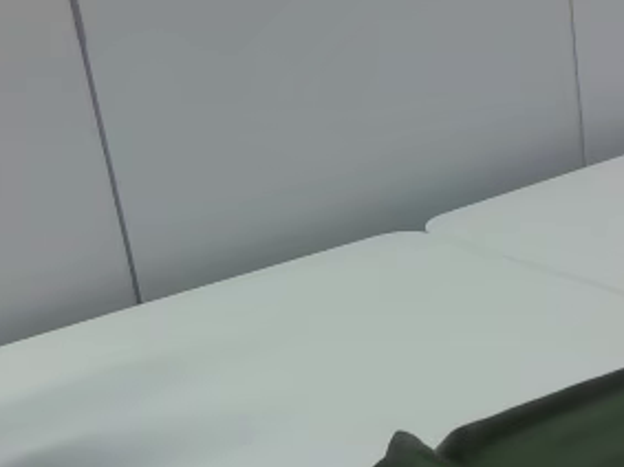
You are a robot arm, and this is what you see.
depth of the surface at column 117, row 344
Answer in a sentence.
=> Looking through the camera, the surface at column 117, row 344 is about 86.3 centimetres away.
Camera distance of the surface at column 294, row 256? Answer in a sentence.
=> The depth of the surface at column 294, row 256 is 102.4 centimetres.
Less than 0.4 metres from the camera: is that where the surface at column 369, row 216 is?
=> no
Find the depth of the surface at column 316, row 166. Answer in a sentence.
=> The z-distance from the camera to the surface at column 316, row 166 is 102.3 centimetres.
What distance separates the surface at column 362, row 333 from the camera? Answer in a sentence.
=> The surface at column 362, row 333 lies at roughly 80.2 centimetres from the camera.
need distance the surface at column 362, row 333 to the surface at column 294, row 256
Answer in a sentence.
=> Going straight from the surface at column 362, row 333 to the surface at column 294, row 256 covers 23.1 centimetres.
